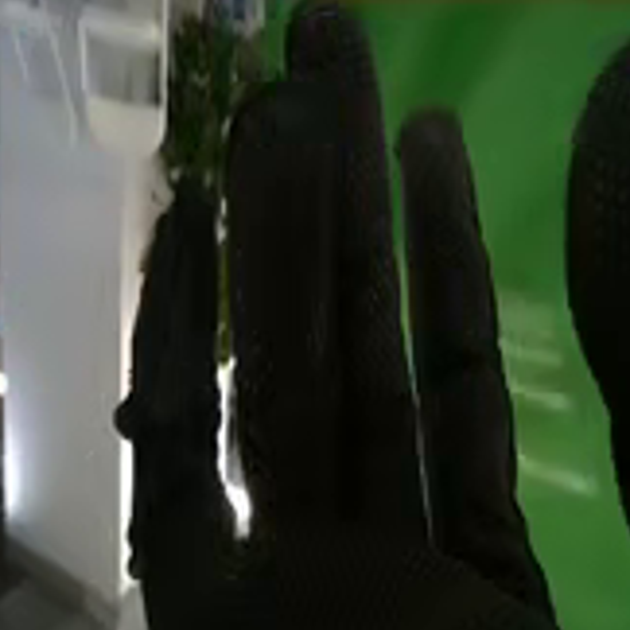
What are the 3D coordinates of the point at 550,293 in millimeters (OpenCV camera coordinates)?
(579, -30, 1042)

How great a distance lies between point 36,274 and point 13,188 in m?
0.328

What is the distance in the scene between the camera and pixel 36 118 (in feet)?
8.705

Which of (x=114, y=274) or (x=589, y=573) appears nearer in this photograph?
(x=589, y=573)

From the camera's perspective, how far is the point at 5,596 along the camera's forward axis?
116.71 inches

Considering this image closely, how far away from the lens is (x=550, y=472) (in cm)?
105.7

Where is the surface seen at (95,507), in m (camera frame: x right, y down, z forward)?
(-1.339, 0.664, 2.755)

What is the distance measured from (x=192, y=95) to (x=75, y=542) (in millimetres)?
1739

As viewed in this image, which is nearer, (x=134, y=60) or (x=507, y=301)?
(x=507, y=301)

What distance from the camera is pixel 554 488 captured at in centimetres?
105.5

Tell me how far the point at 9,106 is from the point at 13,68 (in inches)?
5.37

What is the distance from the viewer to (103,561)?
277.4 cm

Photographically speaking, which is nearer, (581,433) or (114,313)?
(581,433)

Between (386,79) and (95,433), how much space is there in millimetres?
2279

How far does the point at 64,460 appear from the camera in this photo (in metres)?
2.816

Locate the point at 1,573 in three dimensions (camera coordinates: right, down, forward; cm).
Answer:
(-212.2, 99.1, 308.8)

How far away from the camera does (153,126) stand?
236.3 cm

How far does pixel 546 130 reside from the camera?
1025 millimetres

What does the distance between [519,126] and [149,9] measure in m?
1.916

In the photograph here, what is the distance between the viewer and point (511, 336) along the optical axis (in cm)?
107.9

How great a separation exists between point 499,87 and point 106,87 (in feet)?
6.750
